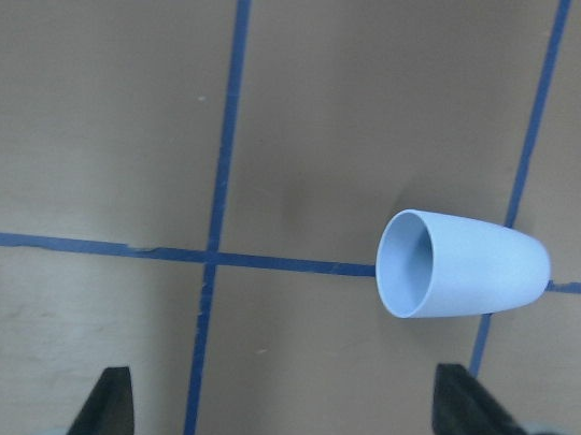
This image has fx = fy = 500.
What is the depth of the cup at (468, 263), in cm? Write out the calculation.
Actual size ≈ 12.1 cm
Endpoints: (377, 263), (549, 263)
Size in the image = 549 - 377 = 172 px
Distance from the camera = focal length * actual size / size in the image = 500 * 12.1 / 172 = 35.2 cm
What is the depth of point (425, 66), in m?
0.38
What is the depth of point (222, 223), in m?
0.38
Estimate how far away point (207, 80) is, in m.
0.36
